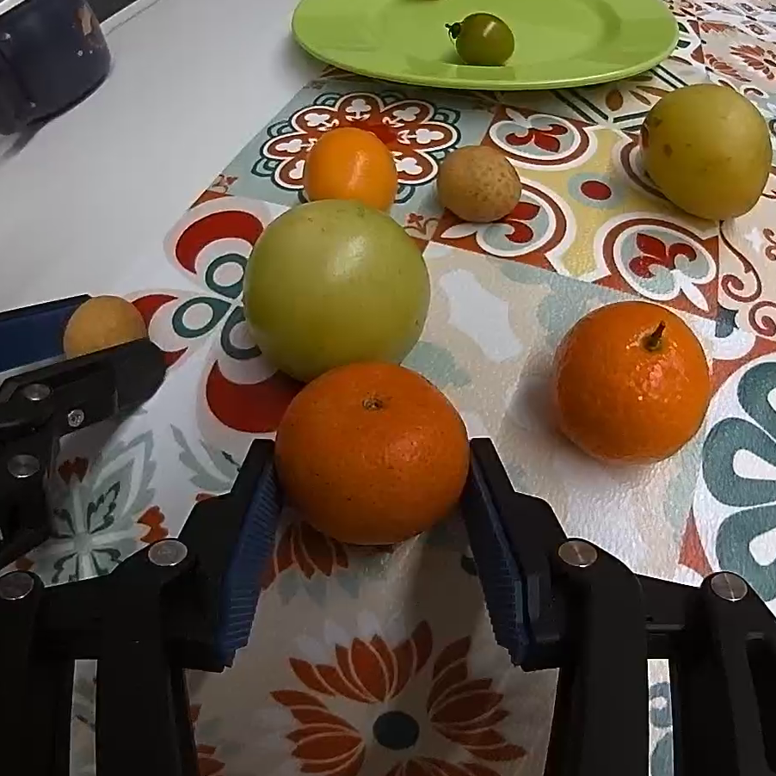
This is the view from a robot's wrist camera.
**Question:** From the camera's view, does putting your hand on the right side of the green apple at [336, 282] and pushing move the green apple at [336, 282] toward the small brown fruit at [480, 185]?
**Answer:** no

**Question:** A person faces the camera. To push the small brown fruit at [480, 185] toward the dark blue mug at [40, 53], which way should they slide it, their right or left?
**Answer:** right

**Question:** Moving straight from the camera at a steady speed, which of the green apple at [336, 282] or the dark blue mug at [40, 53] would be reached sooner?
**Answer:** the green apple

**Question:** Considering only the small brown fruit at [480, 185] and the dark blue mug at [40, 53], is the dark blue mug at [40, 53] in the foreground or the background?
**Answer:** the background

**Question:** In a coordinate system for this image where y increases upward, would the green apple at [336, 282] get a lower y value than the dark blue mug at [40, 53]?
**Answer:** yes

